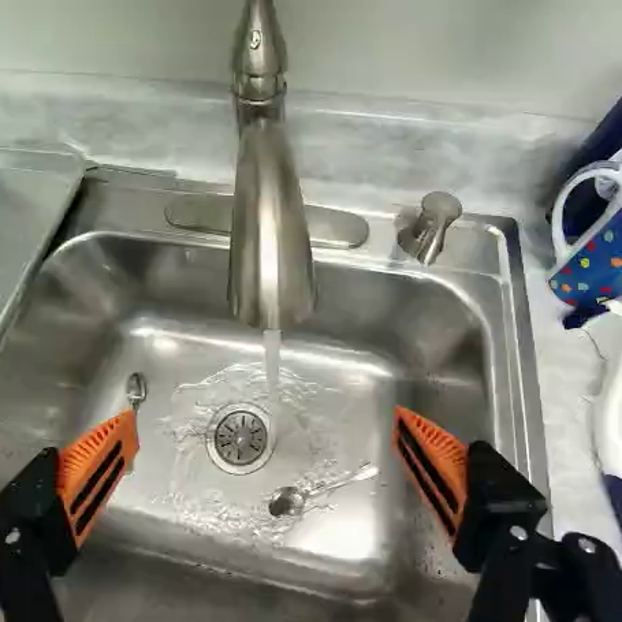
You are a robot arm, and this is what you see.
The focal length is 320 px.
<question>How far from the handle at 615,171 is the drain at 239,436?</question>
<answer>51.4 centimetres</answer>
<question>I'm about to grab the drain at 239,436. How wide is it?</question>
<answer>10.4 centimetres</answer>
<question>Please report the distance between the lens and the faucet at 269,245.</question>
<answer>16.7 centimetres</answer>
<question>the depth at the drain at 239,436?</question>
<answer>51.8 centimetres</answer>
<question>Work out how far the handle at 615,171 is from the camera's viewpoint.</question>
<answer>26.1 centimetres</answer>
